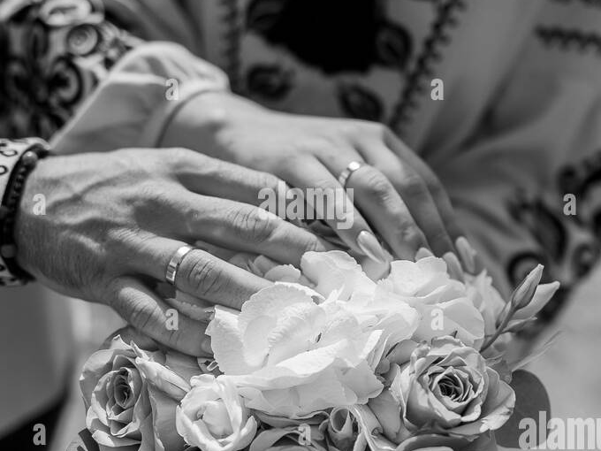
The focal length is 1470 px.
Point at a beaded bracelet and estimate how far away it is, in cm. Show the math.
Location: (13, 208)
Opposite edges: (7, 270), (33, 143)
Size in pixels = √((33 - 7)² + (270 - 143)²) = 130 px
Physical size ≈ 7.4 cm
Distance from the camera = focal length × physical size / size in pixels = 1470 × 7.4 / 130 = 83.7 cm
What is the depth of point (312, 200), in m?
0.85
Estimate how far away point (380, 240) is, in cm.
84.8
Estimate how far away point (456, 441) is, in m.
0.75
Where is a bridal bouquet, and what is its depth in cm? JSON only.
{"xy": [318, 424], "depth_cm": 75.6}
